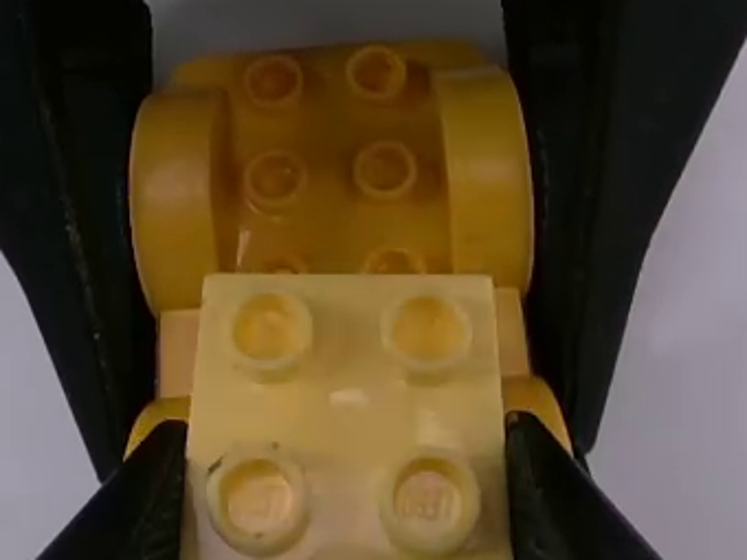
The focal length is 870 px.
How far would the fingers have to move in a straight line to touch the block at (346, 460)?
12 mm
